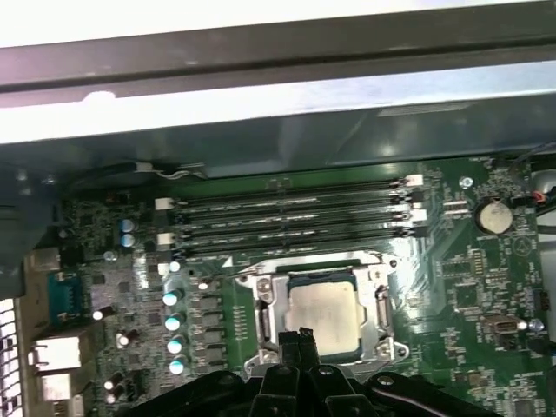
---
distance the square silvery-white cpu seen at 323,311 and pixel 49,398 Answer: 15.9 cm
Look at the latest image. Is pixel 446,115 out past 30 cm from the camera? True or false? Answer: False.
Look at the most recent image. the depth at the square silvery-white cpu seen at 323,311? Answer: Close to 20.7 cm.
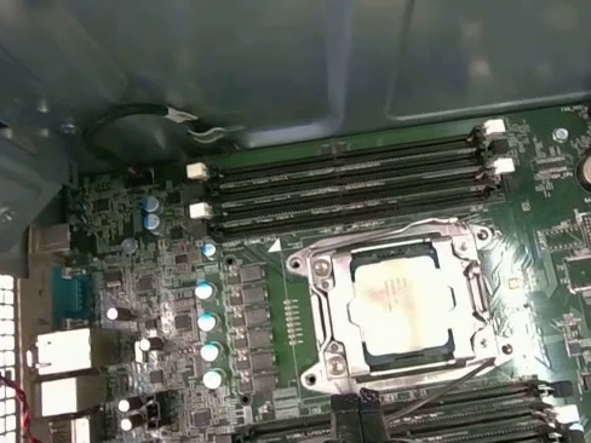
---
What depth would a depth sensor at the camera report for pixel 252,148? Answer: The camera is 25.5 cm from pixel 252,148.
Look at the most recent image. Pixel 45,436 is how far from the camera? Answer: Estimated at 21.1 cm.
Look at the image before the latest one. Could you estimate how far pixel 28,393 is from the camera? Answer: Maybe 17.9 cm.
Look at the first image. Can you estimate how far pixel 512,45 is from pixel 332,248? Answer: Somewhere around 15.8 cm.
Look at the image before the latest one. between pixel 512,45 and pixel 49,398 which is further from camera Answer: It's pixel 49,398.
